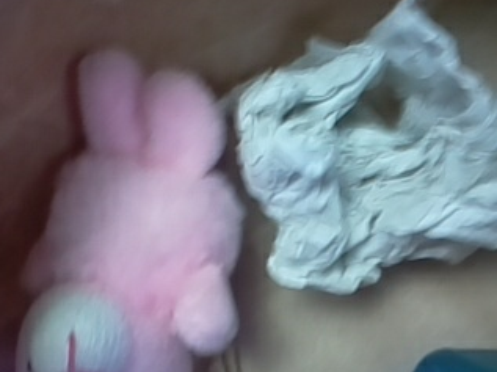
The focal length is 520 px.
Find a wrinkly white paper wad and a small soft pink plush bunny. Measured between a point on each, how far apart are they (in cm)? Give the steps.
Wrinkly white paper wad: at (399, 170), depth ≈ 10.0 cm
Small soft pink plush bunny: at (126, 311), depth ≈ 9.5 cm
Difference in the image plane ≈ 5.9 cm
Depth difference = 10.0 - 9.5 = 0.5 cm
Distance = √(difference in the image plane² + depth difference²) = √(5.9² + 0.5²) = 5.9 cm
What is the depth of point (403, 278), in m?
0.119
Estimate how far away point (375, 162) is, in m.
0.104
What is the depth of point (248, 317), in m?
0.126
